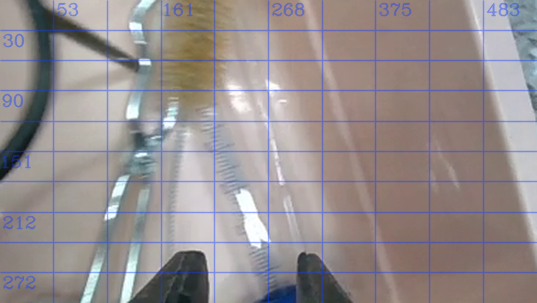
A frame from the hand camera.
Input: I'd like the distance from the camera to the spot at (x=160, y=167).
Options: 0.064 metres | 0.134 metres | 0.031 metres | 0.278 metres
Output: 0.278 metres
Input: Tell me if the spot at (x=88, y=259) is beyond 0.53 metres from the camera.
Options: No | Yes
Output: No
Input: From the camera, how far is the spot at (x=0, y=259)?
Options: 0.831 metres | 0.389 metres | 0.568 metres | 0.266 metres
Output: 0.266 metres
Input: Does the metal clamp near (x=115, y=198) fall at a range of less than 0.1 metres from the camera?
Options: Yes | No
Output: No
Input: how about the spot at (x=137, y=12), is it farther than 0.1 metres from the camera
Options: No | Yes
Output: Yes
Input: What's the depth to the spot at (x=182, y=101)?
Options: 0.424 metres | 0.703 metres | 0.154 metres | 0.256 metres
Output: 0.256 metres
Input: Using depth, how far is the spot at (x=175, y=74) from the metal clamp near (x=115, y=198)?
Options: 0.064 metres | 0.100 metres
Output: 0.064 metres
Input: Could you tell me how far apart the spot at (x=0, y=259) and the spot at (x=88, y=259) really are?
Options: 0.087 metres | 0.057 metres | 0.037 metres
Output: 0.037 metres
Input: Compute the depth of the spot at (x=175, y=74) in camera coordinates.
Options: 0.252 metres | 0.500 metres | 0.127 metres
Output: 0.252 metres
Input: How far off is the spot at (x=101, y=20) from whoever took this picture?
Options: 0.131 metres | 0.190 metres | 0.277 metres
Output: 0.277 metres
